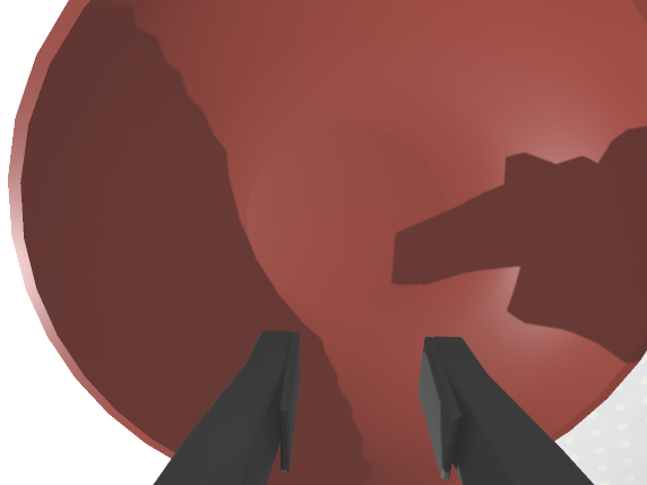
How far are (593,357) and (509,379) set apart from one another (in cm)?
2.8

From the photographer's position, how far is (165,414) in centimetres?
13.6

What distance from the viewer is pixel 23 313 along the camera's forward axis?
6.42 inches

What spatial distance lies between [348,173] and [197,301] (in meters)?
0.071

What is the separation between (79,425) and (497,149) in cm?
20.8

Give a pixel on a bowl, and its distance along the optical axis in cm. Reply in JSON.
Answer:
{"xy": [352, 198], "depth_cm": 14.0}

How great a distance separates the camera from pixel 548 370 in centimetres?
13.5

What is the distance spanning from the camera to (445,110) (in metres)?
0.128

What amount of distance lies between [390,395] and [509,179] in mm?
90

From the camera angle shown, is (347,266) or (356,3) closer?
(356,3)

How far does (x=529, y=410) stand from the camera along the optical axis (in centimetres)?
13.5

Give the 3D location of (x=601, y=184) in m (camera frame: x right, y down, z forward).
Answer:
(0.080, -0.017, 0.117)

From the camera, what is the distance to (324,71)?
123 millimetres

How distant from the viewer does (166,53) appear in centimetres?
10.7

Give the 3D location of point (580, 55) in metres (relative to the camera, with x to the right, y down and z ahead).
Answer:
(0.064, -0.046, 0.101)

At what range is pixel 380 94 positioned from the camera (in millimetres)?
127

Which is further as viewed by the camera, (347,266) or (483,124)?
(347,266)
